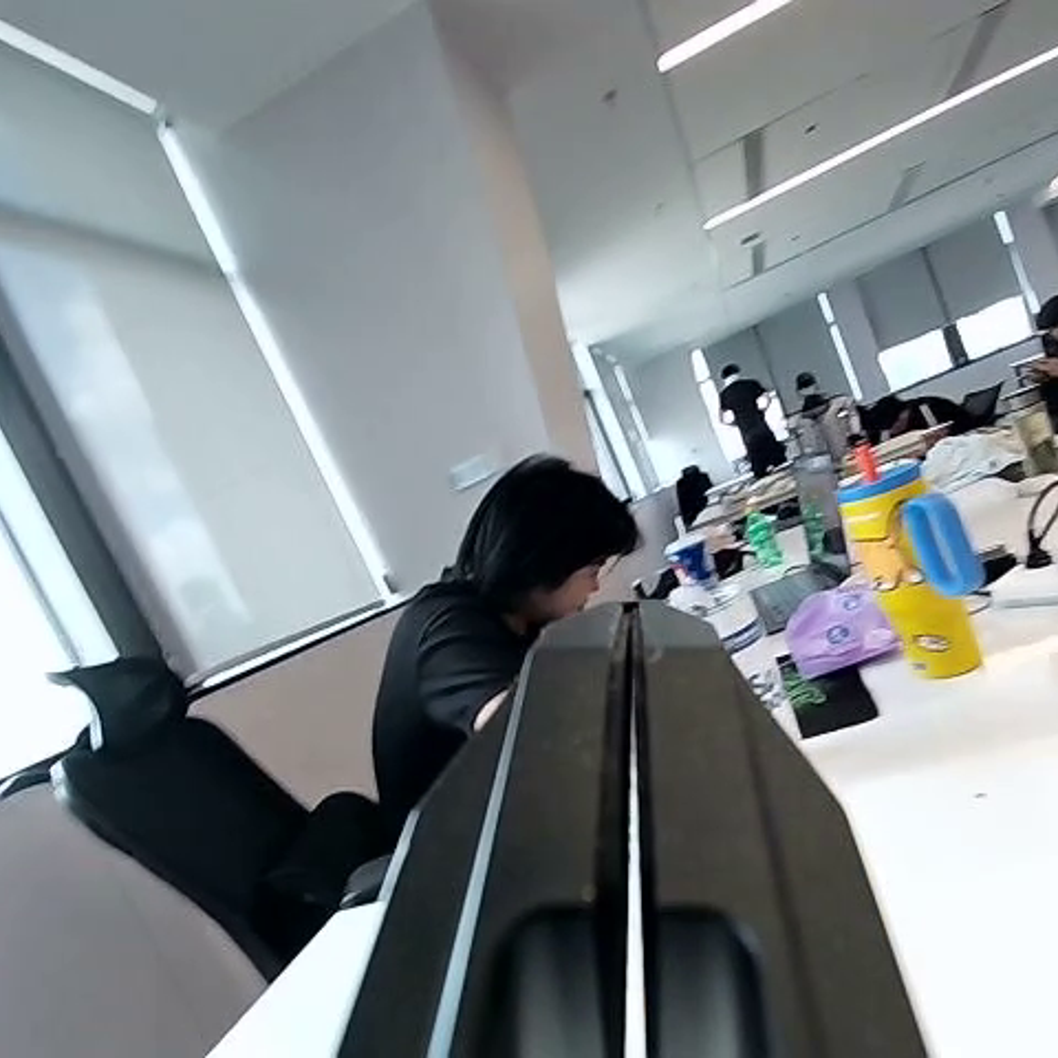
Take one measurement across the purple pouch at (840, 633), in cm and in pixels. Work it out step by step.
Real size ≈ 8.8 cm
Opposite edges: (826, 591), (850, 664)
Size in the image = √((850 - 826)² + (664 - 591)²) = 77 px
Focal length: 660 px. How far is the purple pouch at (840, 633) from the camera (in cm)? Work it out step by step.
Depth = focal length · real size / size in the image = 660 · 8.8 / 77 = 75.4 cm
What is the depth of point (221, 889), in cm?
94.9
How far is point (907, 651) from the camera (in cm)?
67.7
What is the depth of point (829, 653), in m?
0.763
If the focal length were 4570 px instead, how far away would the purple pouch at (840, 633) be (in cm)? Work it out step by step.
Depth = focal length · real size / size in the image = 4570 · 8.8 / 77 = 522.3 cm
